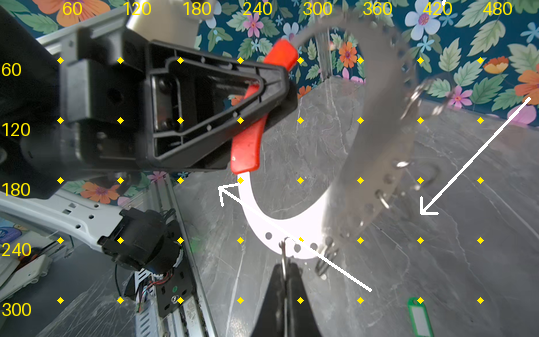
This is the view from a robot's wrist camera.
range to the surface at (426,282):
11.0 inches
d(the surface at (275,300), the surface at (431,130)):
22.1 inches
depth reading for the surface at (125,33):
4.1 inches
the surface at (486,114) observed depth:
17.1 inches
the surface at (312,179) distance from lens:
18.5 inches
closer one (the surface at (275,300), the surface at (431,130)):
the surface at (275,300)
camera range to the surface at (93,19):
17.0 inches
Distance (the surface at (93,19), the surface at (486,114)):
36.4 inches
